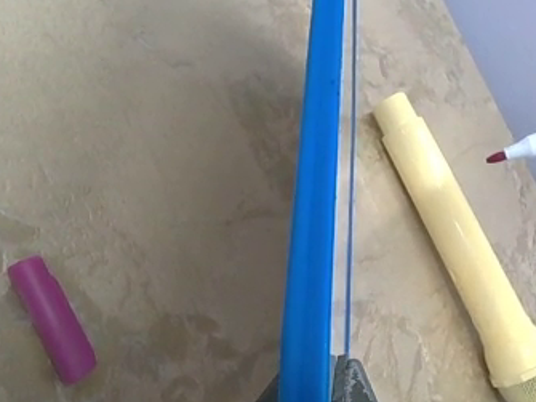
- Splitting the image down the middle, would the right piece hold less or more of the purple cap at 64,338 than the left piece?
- less
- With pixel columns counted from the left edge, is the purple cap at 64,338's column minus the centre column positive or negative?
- negative
